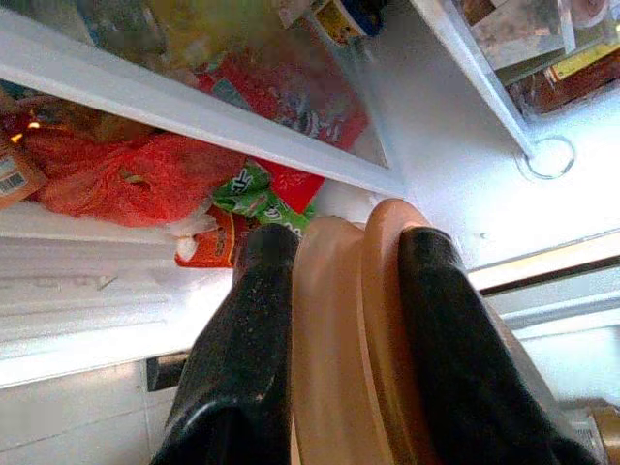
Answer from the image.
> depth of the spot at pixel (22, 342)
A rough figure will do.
around 531mm
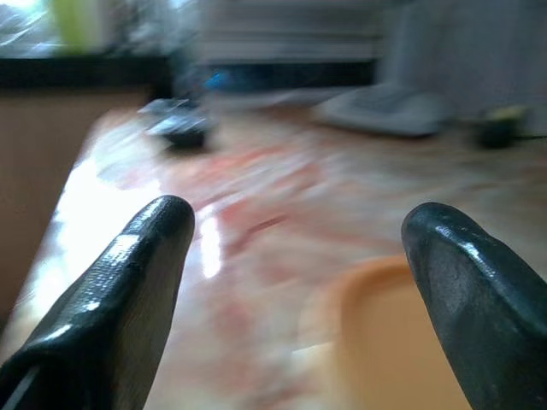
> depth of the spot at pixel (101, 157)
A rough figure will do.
around 537mm
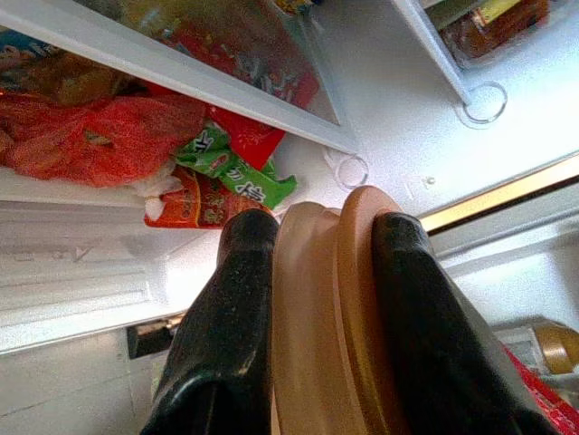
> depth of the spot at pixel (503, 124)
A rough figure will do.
around 414mm
